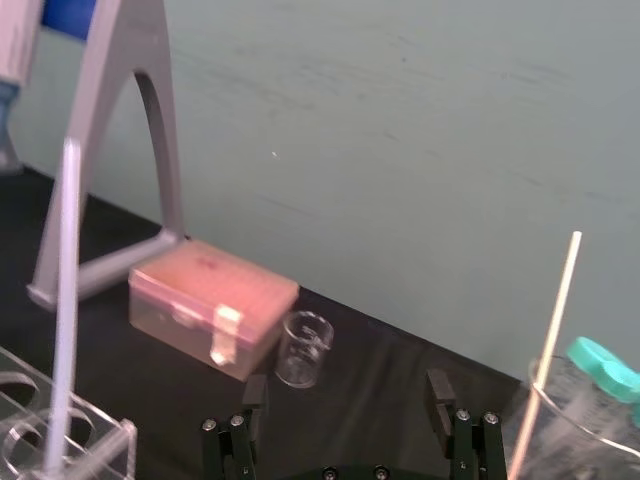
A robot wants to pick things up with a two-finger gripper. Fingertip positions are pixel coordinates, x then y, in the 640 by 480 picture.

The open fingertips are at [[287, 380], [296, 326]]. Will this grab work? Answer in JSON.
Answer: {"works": true}

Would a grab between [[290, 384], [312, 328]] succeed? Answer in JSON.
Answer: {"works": true}

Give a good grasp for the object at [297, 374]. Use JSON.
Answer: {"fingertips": [[271, 362], [330, 360]]}

